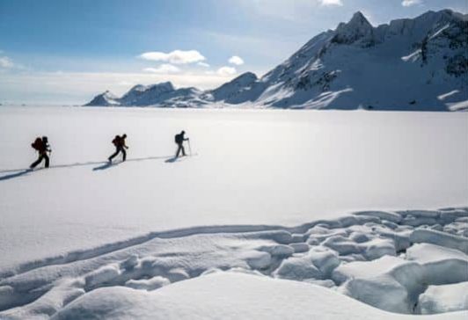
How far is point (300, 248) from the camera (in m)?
6.500
